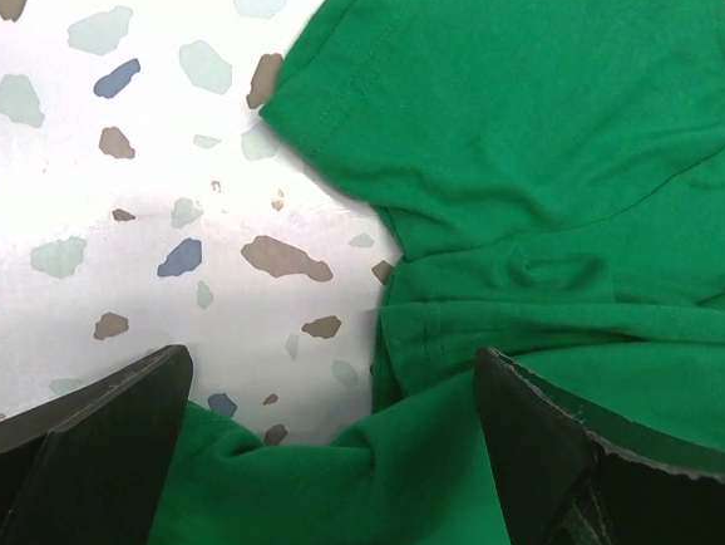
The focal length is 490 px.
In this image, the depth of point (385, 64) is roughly 17 cm.
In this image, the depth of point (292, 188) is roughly 16 cm.
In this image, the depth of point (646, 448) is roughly 8 cm.
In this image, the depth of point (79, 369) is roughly 14 cm.
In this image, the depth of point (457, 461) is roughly 15 cm.
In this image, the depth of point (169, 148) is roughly 15 cm.
